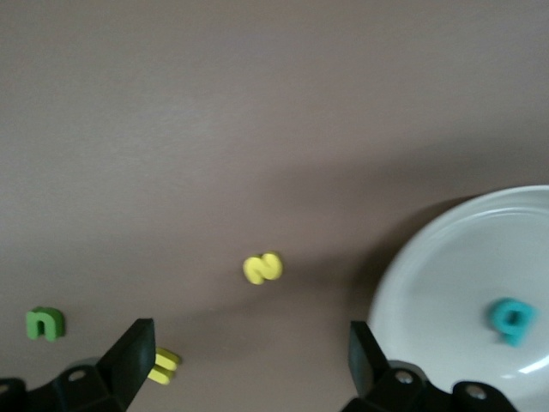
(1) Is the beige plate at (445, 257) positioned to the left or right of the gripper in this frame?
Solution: Right
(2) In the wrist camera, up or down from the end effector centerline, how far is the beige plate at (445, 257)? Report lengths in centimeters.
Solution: 1.8 cm up
